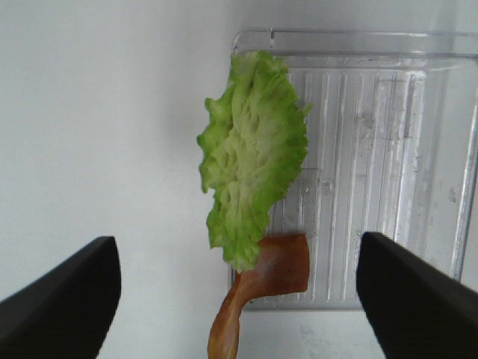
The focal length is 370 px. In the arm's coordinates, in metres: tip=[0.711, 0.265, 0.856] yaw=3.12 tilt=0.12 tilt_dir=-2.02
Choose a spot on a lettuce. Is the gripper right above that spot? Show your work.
Lettuce: at (254, 156)
Where the gripper would land: (230, 205)
Gap right in the image: about 0.016 m
Gap up in the image: about 0.011 m
Image right, in the arm's axes = (cos(yaw), sin(yaw)) = (cos(3.12), sin(3.12)) = (-1.000, 0.022)
Image up, in the arm's axes = (-sin(yaw), cos(yaw)) = (-0.022, -1.000)
Move = gap right * image right + gap up * image up = 0.016 * (-1.000, 0.022) + 0.011 * (-0.022, -1.000) = (-0.016, -0.011) m
New position = tip + move = (0.711, 0.265) + (-0.016, -0.011) = (0.695, 0.254) m
Length of the move = sqrt((-0.016)^2 + (-0.011)^2) = 0.019 m
Lined up (within 0.02 m)? 0.019 < 0.02, so yes
